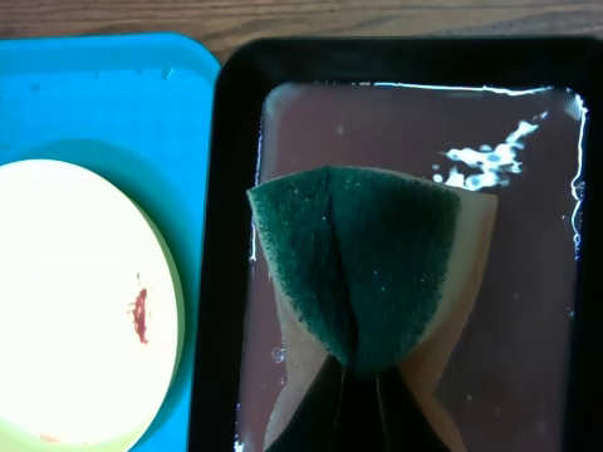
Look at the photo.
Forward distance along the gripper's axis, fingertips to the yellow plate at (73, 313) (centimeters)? 13.2cm
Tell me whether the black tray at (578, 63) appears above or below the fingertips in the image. Above
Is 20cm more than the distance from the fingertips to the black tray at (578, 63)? Yes
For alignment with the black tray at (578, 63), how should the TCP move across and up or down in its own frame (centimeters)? Right: 9.5cm; up: 6.2cm
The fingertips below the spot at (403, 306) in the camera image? Yes
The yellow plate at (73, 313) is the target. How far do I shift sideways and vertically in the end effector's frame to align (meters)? Left: 0.178m; down: 0.083m
